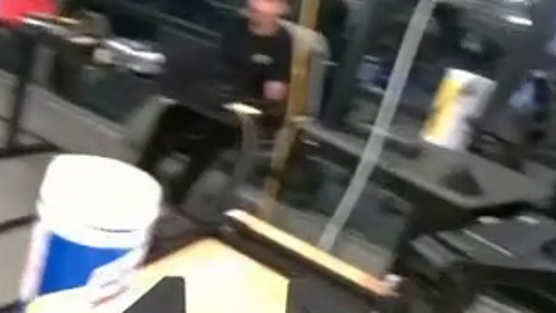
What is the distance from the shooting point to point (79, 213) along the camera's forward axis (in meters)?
0.52

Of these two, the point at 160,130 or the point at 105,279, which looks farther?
the point at 160,130

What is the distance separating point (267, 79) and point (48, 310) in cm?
257.6

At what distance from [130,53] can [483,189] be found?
1.61 metres

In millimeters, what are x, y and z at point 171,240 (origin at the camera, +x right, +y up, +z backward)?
(-172, -135, -931)

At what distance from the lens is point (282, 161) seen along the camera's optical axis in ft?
10.11

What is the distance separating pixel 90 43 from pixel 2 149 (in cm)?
121.0

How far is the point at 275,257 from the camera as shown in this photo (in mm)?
1018

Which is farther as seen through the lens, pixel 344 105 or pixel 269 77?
pixel 344 105

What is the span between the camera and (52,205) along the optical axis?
532 millimetres

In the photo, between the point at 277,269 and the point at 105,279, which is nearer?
the point at 105,279

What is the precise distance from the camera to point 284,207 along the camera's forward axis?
10.016 ft

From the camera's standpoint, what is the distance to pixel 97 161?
0.59 metres

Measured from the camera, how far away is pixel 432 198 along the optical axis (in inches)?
50.78

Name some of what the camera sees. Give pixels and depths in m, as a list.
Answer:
- person (269, 39): 3.169 m

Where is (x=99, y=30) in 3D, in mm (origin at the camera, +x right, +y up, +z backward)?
(-847, 599, -2756)

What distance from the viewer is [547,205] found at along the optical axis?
113.1 cm

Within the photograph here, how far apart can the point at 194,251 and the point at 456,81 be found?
1020 mm
